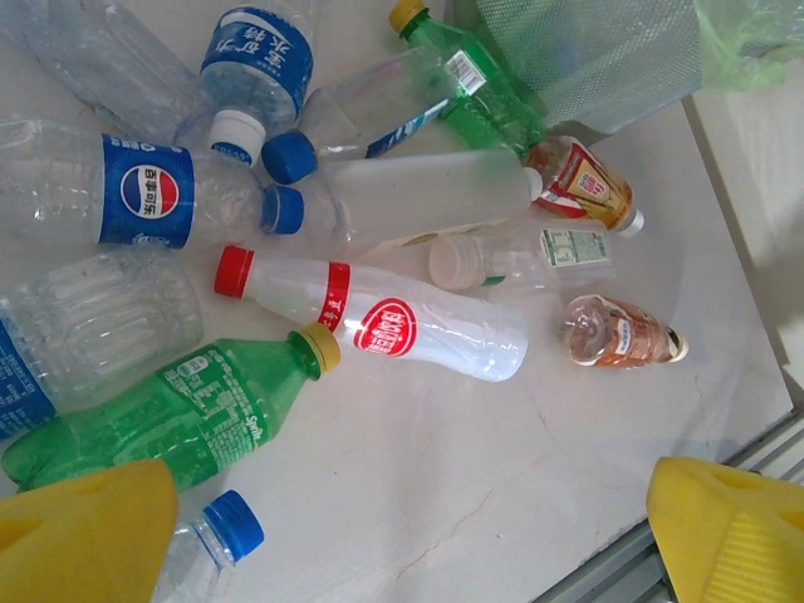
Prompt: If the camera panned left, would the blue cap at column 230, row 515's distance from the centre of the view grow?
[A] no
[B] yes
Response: [A]

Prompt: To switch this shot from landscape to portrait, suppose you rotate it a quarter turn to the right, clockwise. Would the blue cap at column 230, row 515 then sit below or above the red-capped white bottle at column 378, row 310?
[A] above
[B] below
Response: [A]

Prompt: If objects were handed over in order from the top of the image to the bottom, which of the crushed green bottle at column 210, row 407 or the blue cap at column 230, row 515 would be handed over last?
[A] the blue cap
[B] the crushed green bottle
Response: [A]

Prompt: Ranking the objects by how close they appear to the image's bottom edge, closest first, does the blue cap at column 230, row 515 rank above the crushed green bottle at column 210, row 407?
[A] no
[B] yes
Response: [B]

